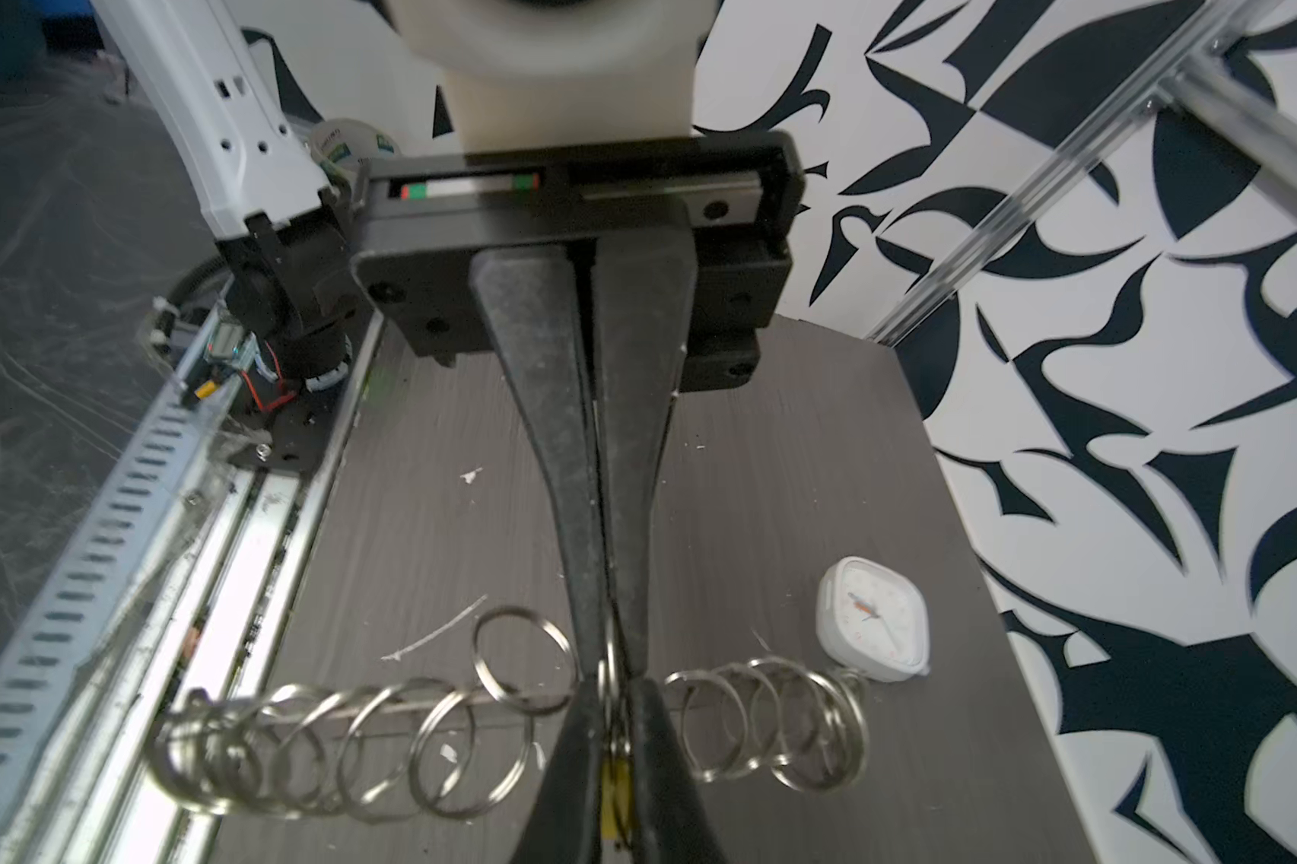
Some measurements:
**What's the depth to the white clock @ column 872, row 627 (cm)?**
Looks like 46.9 cm.

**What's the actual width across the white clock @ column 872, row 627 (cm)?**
Probably around 10.6 cm.

